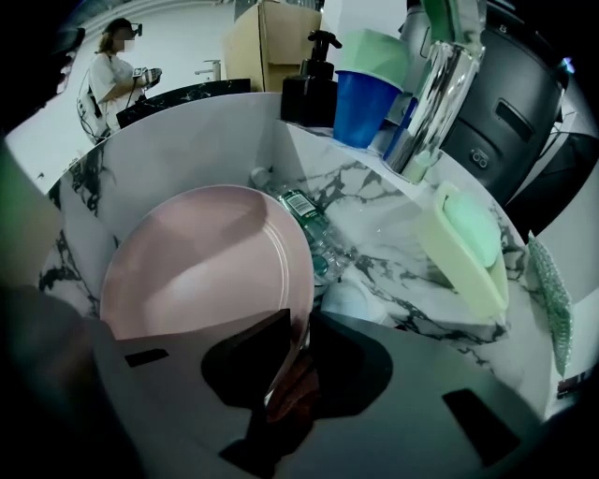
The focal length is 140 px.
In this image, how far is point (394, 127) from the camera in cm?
12.6

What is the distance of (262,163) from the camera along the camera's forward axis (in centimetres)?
23.9

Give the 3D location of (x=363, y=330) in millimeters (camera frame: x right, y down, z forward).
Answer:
(36, 51, 67)

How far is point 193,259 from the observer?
156 millimetres

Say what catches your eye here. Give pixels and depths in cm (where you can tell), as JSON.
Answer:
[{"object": "blue cup", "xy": [360, 108]}, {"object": "plastic bottle", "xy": [314, 224], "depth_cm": 15.8}, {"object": "pale green sponge", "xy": [472, 228]}, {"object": "chrome tap", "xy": [440, 83]}, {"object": "black pump bottle", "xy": [314, 83]}]

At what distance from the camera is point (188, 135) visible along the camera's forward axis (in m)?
0.132

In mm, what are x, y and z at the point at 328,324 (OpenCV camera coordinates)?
(18, 52, 79)

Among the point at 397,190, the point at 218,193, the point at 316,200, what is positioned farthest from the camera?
the point at 316,200

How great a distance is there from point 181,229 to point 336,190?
0.204 metres

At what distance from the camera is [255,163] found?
232 mm

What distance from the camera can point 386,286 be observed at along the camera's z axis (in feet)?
0.501

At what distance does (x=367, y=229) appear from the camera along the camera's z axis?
0.146 m

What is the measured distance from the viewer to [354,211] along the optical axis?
0.151m

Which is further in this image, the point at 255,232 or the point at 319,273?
the point at 319,273

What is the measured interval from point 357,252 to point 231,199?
16.8 cm

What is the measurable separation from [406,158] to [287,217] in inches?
5.11

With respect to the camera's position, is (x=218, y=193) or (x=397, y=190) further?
(x=218, y=193)

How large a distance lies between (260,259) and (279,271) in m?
0.027
